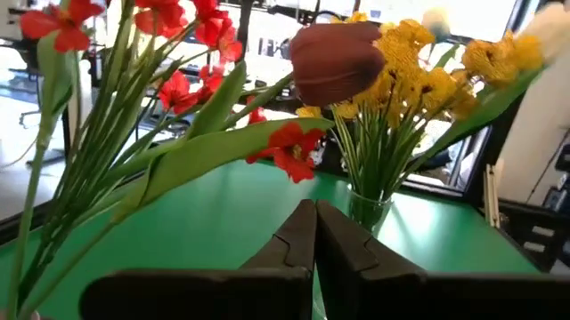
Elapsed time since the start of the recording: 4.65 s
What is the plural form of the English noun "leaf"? Leaves
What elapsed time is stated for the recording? 4.65 s
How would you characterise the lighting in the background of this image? The background is very bright and partly overexposed.
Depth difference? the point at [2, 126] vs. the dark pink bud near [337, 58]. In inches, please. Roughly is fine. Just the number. 104
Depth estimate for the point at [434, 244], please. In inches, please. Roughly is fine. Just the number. 20
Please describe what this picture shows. Red, yellow and white flowers, some of them in a glass vase, stand over a green surface, with dark gripper jaws in the foreground and bright windows behind.
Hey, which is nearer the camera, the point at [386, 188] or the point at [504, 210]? point at [386, 188]
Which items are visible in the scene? Flowers, a glass vase, a green surface, gripper jaws, windows
